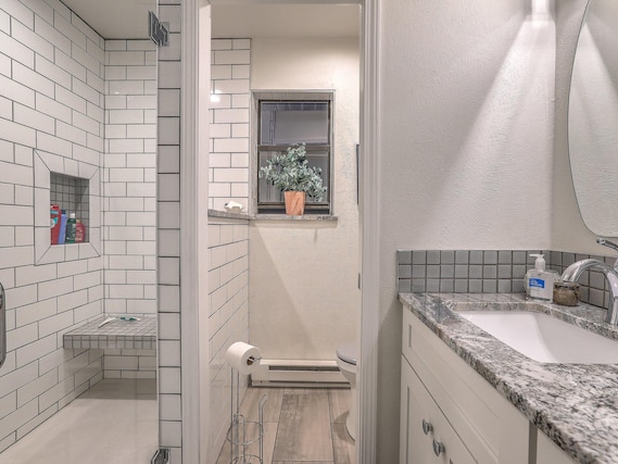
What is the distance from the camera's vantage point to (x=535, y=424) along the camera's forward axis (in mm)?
537

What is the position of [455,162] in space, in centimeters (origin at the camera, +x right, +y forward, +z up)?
(58, 147, 27)

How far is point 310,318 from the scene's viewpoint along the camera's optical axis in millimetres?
2828

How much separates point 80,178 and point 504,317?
149 centimetres

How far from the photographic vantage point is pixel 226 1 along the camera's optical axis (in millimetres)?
1504

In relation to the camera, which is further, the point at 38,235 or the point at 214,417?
the point at 214,417

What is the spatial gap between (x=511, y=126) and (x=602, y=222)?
0.49 m

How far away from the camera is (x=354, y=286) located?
111 inches

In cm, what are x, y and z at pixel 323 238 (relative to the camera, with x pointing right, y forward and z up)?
(11, 281, -5)

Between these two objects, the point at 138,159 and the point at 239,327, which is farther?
the point at 239,327

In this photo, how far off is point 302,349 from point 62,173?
2.10 m

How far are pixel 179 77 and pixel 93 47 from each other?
0.29 metres

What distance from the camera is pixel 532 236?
1.48 metres

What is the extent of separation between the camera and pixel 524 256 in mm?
1474

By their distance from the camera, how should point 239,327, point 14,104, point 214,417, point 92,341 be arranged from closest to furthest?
point 14,104 → point 92,341 → point 214,417 → point 239,327

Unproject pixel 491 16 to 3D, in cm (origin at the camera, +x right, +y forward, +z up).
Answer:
(71, 146, 84)

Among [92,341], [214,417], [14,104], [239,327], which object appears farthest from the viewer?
[239,327]

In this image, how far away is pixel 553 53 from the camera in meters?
1.45

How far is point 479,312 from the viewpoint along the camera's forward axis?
125 centimetres

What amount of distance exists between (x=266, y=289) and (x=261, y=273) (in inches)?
5.1

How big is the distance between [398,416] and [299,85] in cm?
230

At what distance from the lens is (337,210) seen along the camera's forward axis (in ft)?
9.21

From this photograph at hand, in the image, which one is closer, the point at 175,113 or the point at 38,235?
the point at 38,235
